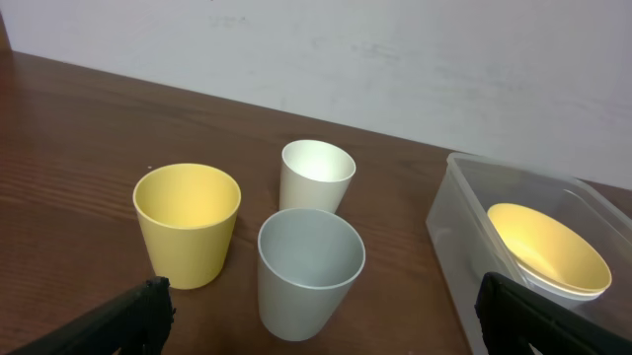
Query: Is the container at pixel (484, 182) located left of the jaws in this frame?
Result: no
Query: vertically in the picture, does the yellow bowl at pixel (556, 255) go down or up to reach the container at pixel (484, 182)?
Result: up
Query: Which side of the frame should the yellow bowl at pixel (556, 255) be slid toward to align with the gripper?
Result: left
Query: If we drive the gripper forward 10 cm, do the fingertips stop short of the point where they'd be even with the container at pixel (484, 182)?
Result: yes
